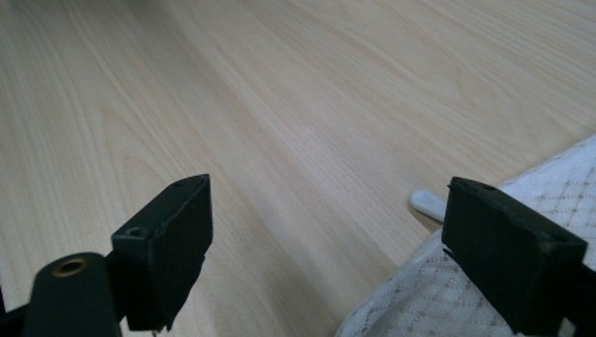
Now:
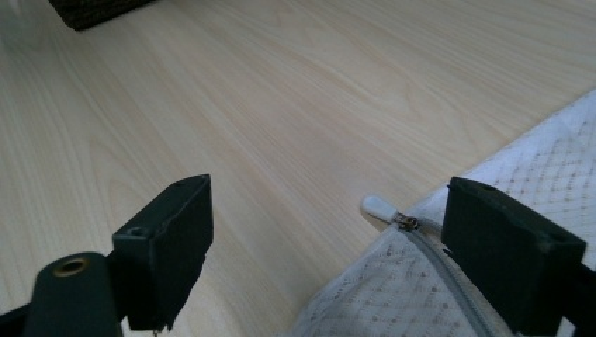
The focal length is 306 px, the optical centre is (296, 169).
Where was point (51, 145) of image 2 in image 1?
[60, 113]
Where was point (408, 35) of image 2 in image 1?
[457, 14]
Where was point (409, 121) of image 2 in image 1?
[461, 109]
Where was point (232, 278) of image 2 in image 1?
[264, 274]
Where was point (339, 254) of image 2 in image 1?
[385, 255]
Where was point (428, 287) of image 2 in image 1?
hidden
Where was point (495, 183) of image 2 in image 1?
[564, 185]
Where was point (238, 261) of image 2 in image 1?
[270, 256]
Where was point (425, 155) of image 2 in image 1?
[480, 148]
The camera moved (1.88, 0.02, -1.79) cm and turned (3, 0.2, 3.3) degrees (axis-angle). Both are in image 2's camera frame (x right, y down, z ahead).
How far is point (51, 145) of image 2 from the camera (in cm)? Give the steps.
Same point in image 1: (60, 113)
Lens distortion: small
Corrected for the turn = (60, 113) rotated by (-3, -0.2, -3.3) degrees = (58, 143)
Shift in x = 58 - 51 = 7 px, too small to triangulate
Estimated depth ≈ 19.9 cm
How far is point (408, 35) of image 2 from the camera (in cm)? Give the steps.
Same point in image 1: (457, 14)
Lens distortion: small
Corrected for the turn = (457, 14) rotated by (-3, -0.2, -3.3) degrees = (443, 25)
Shift in x = 443 - 408 = 35 px
Pixels from centre = 443 - 296 = 147 px
Depth = (focal length · move right - pixels from centre · move ahead) / shift = (306 · 1.88 - 147 · (-1.79)) / 35 = (575.28 - (-263.13)) / 35 = 838.41 / 35 = 24.0 cm
